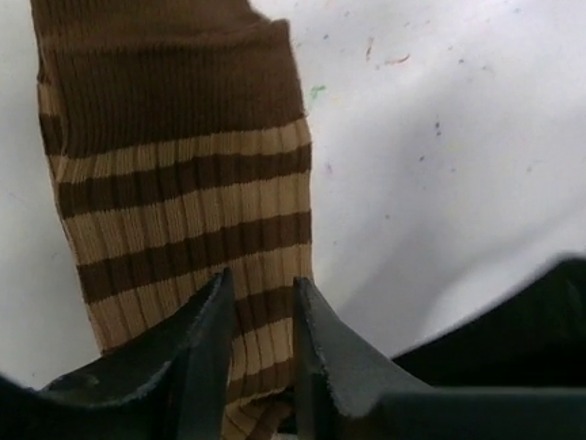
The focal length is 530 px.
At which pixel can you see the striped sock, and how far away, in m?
(177, 166), 0.157 m

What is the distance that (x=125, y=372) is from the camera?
7.8 cm

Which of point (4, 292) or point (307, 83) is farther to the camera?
point (307, 83)

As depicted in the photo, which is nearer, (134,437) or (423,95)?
(134,437)

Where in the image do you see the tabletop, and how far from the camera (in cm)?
[502, 57], 25.7 cm

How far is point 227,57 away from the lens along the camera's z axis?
0.161 meters

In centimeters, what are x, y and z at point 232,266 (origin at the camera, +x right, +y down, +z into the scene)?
(-2.0, 1.5, 17.2)

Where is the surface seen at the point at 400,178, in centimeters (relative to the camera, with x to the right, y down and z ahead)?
(4.7, -1.8, 23.1)

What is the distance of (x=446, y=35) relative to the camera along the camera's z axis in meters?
0.234

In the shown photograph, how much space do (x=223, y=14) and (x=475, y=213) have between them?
0.522 feet

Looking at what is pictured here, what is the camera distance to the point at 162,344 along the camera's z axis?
0.092m

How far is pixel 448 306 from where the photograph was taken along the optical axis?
26.1 centimetres

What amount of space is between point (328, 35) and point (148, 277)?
111 mm

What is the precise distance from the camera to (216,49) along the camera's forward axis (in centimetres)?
15.8

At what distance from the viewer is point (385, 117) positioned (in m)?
0.221

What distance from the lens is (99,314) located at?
0.154 metres

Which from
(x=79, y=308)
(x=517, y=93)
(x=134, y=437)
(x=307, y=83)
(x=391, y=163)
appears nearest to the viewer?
(x=134, y=437)

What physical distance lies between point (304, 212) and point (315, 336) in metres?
0.089
